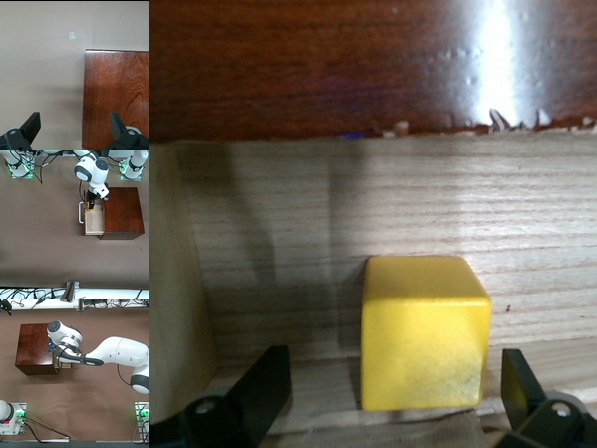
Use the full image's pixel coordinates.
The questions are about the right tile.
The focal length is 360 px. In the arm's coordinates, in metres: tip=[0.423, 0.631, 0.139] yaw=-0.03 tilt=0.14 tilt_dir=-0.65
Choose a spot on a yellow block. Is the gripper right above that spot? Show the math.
Yellow block: at (422, 332)
Going straight down, the gripper lands at: (399, 356)
Gap right in the picture ≈ 0.007 m
Gap up in the picture ≈ 0.025 m
Picture right, in the arm's axes = (cos(yaw), sin(yaw)) = (cos(-0.03), sin(-0.03)) = (1.000, -0.030)
Picture up, in the arm's axes = (-sin(yaw), cos(yaw)) = (0.030, 1.000)
Move = gap right * picture right + gap up * picture up = 0.007 * (1.000, -0.030) + 0.025 * (0.030, 1.000) = (0.008, 0.025) m
Goal = tip + move = (0.423, 0.631) + (0.008, 0.025) = (0.431, 0.656) m
Length of the move = sqrt(0.008^2 + 0.025^2) = 0.026 m
Lined up (within 0.02 m)? 0.026 >= 0.02, so no
